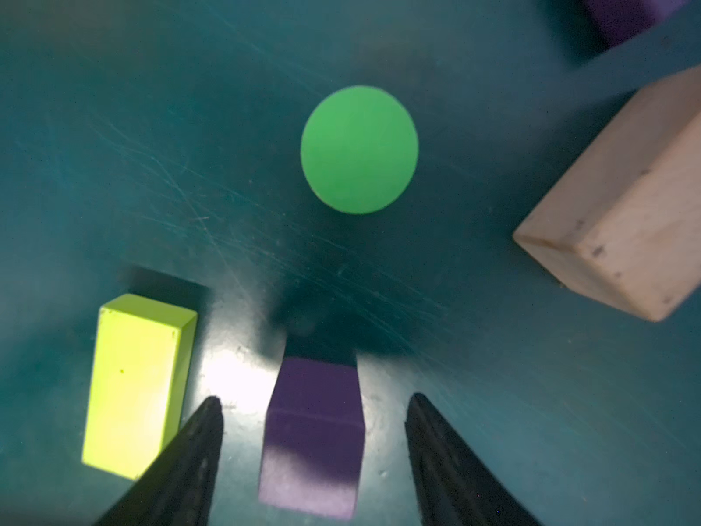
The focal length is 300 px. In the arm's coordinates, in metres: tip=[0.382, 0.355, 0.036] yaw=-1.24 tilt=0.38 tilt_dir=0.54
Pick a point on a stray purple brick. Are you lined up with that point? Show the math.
Stray purple brick: pixel (314, 430)
Spot straight below the gripper: (308, 419)
Error right in the picture ≈ 0.002 m
Error up in the picture ≈ 0.003 m
Picture right, in the arm's axes = (cos(yaw), sin(yaw)) = (cos(-1.24), sin(-1.24)) = (0.325, -0.946)
Picture up, in the arm's axes = (-sin(yaw), cos(yaw)) = (0.946, 0.325)
Move = error right × picture right + error up × picture up = 0.002 × (0.325, -0.946) + 0.003 × (0.946, 0.325) = (0.003, -0.001) m
New position = tip + move = (0.382, 0.355) + (0.003, -0.001) = (0.385, 0.354) m
Distance to move = √(0.003² + (-0.001)²) = 0.003 m
Lined up (within 0.02 m)? 0.003 < 0.02, so yes
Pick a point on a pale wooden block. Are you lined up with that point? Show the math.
Pale wooden block: pixel (627, 229)
Spot straight below the gripper: (308, 419)
Error right in the picture ≈ 0.080 m
Error up in the picture ≈ 0.057 m
Picture right, in the arm's axes = (cos(yaw), sin(yaw)) = (cos(-1.24), sin(-1.24)) = (0.325, -0.946)
Picture up, in the arm's axes = (-sin(yaw), cos(yaw)) = (0.946, 0.325)
Move = error right × picture right + error up × picture up = 0.080 × (0.325, -0.946) + 0.057 × (0.946, 0.325) = (0.080, -0.057) m
New position = tip + move = (0.382, 0.355) + (0.080, -0.057) = (0.462, 0.298) m
Distance to move = √(0.080² + (-0.057)²) = 0.098 m
Lined up (within 0.02 m)? 0.098 ≥ 0.02, so no
